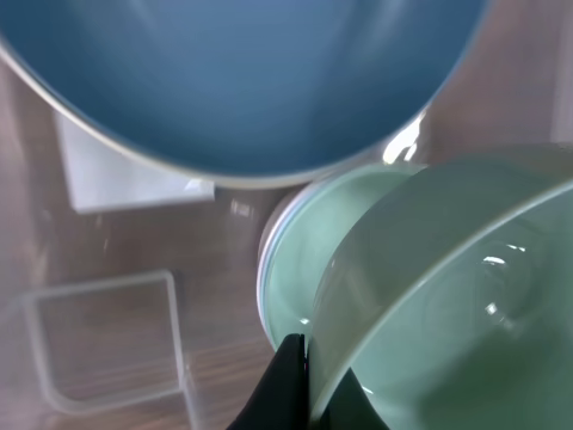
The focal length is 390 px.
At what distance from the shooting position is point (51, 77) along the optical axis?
0.142m

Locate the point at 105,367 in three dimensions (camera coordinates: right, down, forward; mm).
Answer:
(-103, 87, 228)

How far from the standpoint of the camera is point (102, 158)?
0.205 m

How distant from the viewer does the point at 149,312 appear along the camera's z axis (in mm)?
229

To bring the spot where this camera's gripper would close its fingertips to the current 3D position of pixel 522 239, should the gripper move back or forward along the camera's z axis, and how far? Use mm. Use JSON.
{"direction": "forward", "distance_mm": 25}

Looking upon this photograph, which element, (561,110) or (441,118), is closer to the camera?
(441,118)

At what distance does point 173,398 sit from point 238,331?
56 millimetres

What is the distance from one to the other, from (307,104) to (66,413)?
0.221m

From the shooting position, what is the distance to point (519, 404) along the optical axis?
0.126 metres

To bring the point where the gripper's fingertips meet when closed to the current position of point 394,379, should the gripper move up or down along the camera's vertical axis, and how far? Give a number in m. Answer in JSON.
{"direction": "down", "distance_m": 0.024}

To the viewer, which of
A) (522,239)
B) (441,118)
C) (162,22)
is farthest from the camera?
(441,118)

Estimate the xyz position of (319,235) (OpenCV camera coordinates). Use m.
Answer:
(0.020, 0.013, 0.234)

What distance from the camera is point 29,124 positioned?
0.641 ft

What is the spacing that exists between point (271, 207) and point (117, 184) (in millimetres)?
85

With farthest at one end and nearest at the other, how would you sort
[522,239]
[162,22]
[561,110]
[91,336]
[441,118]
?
[561,110] → [441,118] → [91,336] → [162,22] → [522,239]

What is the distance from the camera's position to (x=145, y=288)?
0.740 ft

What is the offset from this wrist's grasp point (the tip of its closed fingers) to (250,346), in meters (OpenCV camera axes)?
(-0.029, 0.051, 0.158)

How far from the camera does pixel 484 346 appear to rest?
0.134 m

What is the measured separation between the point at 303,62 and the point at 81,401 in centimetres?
23.0

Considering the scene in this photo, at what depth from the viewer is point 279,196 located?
23.9cm

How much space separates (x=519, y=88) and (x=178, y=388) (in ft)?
1.053

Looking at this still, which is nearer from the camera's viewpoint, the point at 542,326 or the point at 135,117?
the point at 542,326

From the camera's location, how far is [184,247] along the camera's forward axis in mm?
228

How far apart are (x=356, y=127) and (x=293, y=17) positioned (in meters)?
0.074

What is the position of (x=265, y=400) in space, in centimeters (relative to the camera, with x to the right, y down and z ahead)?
(-0.3, 3.0, 6.3)

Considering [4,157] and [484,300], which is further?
[4,157]

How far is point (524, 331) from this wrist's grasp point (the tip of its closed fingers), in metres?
0.086
